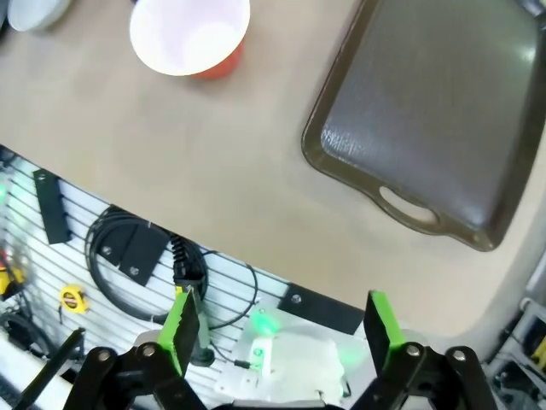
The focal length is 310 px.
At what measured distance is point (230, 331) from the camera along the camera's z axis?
0.545m

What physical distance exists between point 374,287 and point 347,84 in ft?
0.791

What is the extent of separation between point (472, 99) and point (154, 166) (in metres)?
0.387

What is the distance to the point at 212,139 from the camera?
32.8cm

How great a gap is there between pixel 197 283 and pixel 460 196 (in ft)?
1.324

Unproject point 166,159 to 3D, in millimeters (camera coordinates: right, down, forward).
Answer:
(-125, -59, 333)

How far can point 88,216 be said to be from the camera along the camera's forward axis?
501 millimetres

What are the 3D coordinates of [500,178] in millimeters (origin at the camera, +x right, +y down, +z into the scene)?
(290, -43, 328)

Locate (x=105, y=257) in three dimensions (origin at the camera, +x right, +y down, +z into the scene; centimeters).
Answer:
(-31.4, 8.3, 50.2)

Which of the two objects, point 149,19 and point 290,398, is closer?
point 149,19

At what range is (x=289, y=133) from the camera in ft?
1.069

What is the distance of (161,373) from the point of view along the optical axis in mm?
82

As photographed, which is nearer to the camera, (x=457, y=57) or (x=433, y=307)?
(x=457, y=57)

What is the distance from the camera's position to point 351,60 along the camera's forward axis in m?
0.301

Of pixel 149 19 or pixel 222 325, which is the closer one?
pixel 149 19

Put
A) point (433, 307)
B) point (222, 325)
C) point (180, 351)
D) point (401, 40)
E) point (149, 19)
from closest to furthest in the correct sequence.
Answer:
point (180, 351)
point (149, 19)
point (401, 40)
point (433, 307)
point (222, 325)

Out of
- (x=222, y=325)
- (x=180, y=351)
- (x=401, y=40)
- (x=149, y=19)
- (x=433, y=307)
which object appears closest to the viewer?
(x=180, y=351)

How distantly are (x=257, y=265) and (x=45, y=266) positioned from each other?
50.2cm

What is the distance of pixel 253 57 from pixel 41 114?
11.68 inches

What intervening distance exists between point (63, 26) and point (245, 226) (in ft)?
1.224

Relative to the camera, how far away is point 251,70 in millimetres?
311

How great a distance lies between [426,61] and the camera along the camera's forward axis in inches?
11.77

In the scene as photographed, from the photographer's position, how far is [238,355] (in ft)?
1.712
